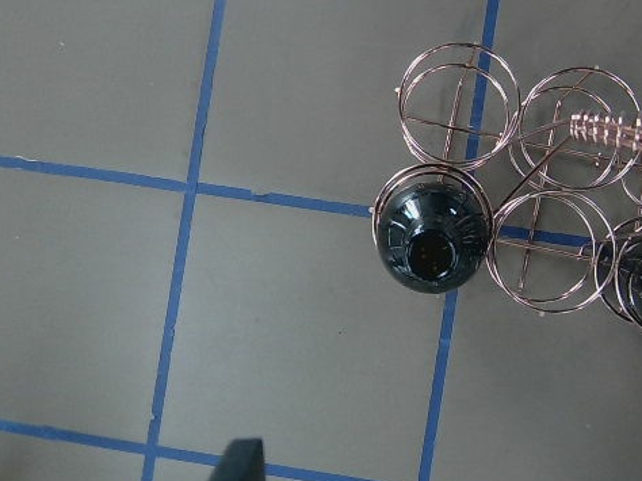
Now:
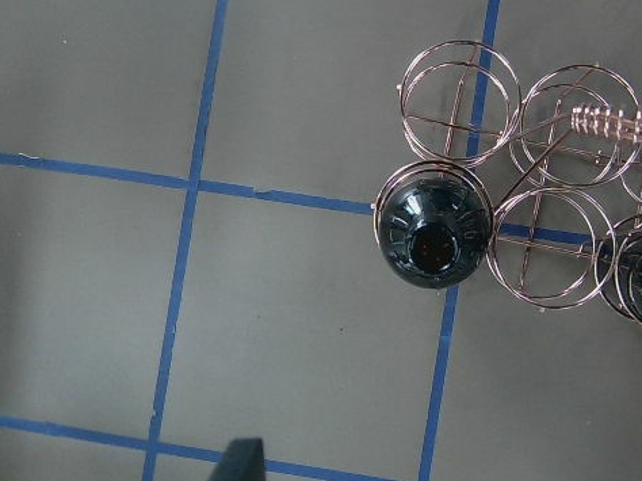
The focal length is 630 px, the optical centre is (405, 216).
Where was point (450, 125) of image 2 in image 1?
[449, 127]
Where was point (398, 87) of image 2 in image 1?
[397, 90]
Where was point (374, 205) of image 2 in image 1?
[373, 208]
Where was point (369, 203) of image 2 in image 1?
[367, 206]
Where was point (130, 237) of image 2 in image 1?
[128, 240]
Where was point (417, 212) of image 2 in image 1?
[416, 216]
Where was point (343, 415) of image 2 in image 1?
[342, 418]
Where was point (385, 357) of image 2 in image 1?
[384, 360]
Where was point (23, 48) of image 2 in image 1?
[20, 50]
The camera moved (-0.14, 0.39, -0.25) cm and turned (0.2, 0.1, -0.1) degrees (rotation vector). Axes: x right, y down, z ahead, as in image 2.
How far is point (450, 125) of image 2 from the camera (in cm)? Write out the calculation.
In image 1: (449, 127)
Lens distortion: small
Without the rotation = (449, 127) rotated by (-0.2, -0.1, 0.1) degrees = (448, 129)
Shift in y = 129 - 125 = 4 px, too small to triangulate
Depth ≈ 56.0 cm
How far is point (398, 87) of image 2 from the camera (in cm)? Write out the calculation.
In image 1: (397, 90)
Lens distortion: small
Without the rotation = (397, 90) rotated by (-0.2, -0.1, 0.1) degrees = (396, 92)
Shift in y = 92 - 87 = 5 px, too small to triangulate
Depth ≈ 55.5 cm
